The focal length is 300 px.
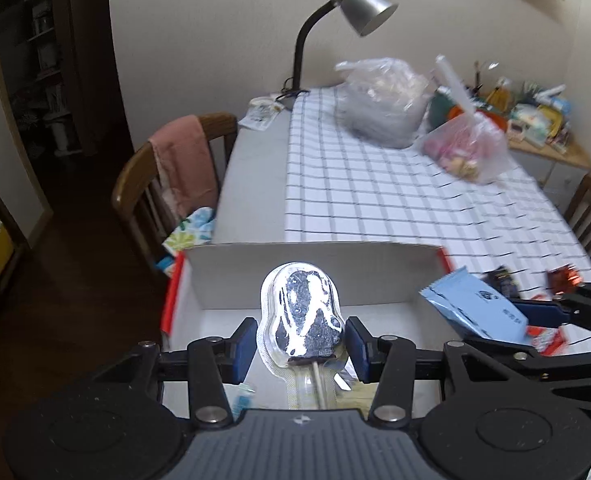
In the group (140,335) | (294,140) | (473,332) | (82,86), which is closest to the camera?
(473,332)

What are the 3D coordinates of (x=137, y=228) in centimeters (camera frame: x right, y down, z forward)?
(-33.0, -2.7, 57.8)

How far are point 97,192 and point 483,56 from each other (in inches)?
89.50

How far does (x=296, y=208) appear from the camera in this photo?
50.3 centimetres

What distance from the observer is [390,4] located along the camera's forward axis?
532 millimetres

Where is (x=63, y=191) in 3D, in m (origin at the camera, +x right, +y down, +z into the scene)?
(-1.733, -0.378, 1.772)

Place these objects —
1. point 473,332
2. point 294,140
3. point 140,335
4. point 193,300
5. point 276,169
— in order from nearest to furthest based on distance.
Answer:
point 473,332
point 193,300
point 276,169
point 294,140
point 140,335

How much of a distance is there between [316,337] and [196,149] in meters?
0.685

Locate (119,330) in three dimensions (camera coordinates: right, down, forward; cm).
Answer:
(-73.0, 36.6, 107.2)

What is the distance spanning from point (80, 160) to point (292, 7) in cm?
229.9

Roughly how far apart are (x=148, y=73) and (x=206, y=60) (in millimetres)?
215

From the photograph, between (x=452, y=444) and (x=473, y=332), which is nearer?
(x=452, y=444)

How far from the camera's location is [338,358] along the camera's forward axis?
13.8 centimetres

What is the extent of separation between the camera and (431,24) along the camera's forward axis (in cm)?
77.1

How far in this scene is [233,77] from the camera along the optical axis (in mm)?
900

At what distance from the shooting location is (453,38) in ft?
2.624

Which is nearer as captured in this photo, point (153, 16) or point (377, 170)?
point (377, 170)

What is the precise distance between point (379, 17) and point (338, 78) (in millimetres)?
335

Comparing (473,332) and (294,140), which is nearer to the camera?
(473,332)

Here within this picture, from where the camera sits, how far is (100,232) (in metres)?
1.470

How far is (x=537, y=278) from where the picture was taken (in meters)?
0.410

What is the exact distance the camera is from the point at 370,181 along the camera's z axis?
57.5 centimetres

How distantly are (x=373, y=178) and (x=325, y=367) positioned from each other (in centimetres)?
50.1
